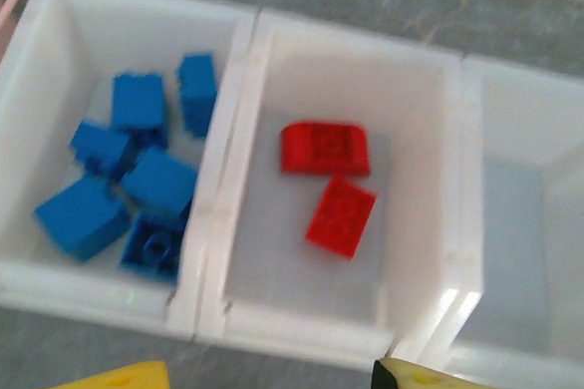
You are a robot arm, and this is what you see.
Sweeping the gripper from the image's right edge toward its left edge, which object does it meet first, the blue brick seen at 82,218 or the red plastic brick seen at 346,206?
The red plastic brick

If a marble started at the blue brick seen at 82,218 and rolled straight toward the right edge of the photo, would it cross the photo's centre line?
Yes

